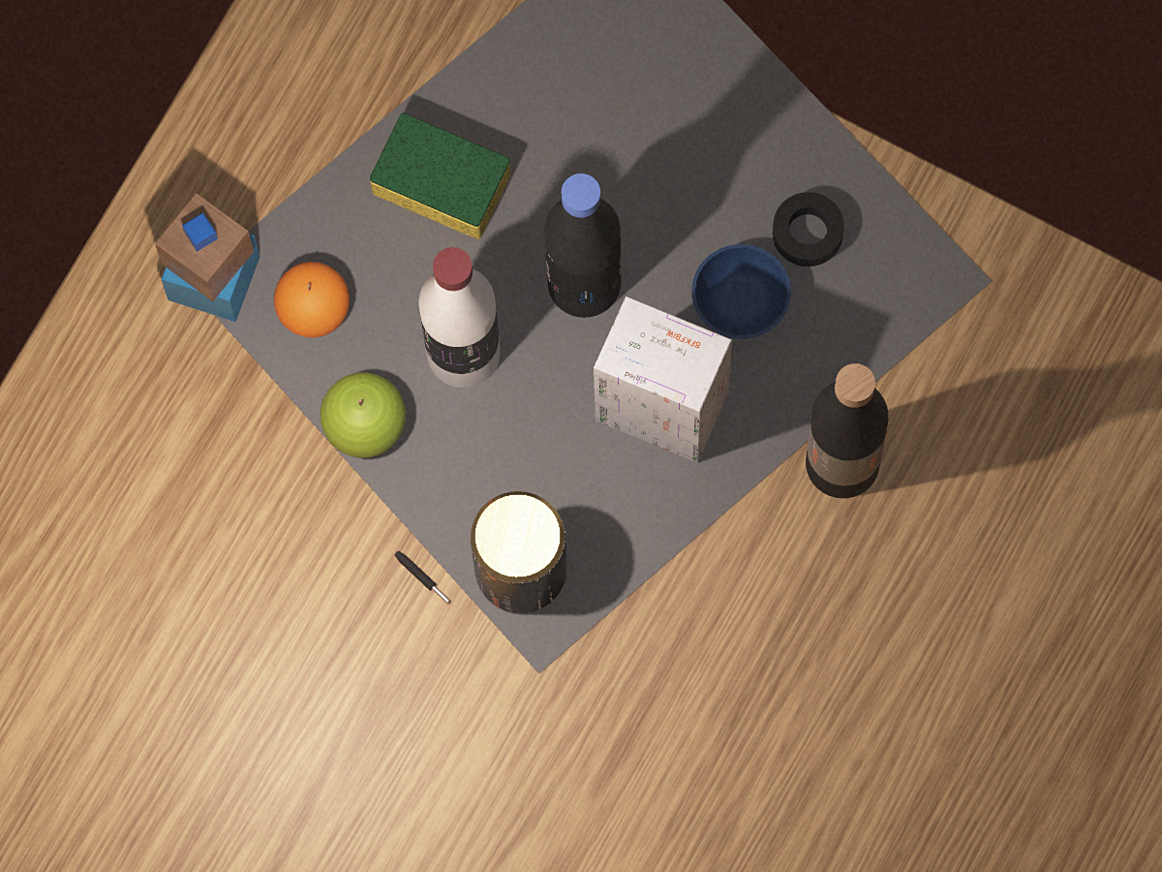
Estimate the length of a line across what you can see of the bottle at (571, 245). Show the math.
Actual size ≈ 5.9 cm
Opposite edges: (545, 245), (620, 245)
Size in the image = 620 - 545 = 75 px
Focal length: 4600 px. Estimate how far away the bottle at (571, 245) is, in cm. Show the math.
Depth = focal length × actual size / size in the image = 4600 × 5.9 / 75 = 361.9 cm
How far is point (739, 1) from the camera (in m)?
4.830
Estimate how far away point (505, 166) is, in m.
3.748
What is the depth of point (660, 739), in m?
3.660
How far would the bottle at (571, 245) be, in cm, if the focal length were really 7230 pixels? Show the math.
Depth = focal length × actual size / size in the image = 7230 × 5.9 / 75 = 568.8 cm
